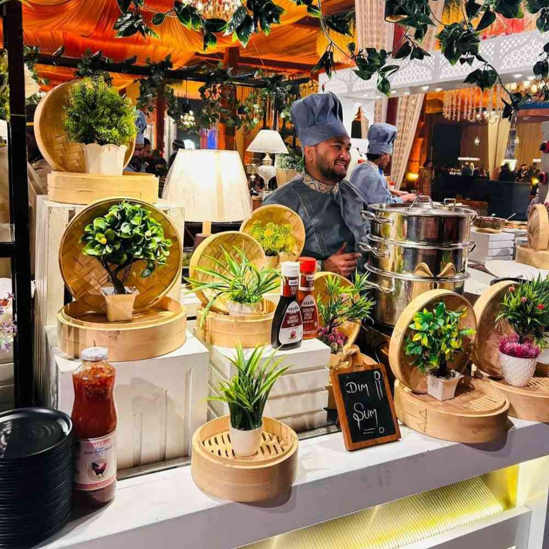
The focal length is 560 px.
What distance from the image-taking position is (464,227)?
5.98ft

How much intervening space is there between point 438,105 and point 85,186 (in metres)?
13.5

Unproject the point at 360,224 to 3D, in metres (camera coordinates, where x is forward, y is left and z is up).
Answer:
(2.42, -0.37, 0.22)

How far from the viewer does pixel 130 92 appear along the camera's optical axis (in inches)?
647

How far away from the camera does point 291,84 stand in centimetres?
709

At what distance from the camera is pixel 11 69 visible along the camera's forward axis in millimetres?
1312

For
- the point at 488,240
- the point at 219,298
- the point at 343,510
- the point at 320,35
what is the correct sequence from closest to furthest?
the point at 343,510 < the point at 219,298 < the point at 488,240 < the point at 320,35

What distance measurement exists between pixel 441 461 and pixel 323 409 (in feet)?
1.12

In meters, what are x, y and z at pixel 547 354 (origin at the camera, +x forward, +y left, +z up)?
(2.01, -0.97, -0.28)

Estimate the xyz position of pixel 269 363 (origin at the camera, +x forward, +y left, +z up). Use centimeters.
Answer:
(148, 1, -23)

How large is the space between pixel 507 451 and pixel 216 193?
1.20 m

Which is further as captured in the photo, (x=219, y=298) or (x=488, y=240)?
(x=488, y=240)

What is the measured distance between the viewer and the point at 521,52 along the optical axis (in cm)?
439

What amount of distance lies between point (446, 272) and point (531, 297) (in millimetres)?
264

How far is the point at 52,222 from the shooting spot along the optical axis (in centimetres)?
151

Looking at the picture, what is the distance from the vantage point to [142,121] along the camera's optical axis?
4.70m

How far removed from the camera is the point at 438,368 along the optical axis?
1604 mm

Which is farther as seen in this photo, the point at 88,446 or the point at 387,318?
the point at 387,318

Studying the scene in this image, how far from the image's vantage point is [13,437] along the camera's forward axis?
1079 mm

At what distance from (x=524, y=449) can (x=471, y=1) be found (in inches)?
51.5

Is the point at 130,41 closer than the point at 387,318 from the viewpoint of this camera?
No

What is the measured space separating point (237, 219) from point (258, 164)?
383 inches

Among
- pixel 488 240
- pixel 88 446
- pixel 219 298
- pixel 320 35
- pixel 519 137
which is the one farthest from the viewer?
pixel 519 137
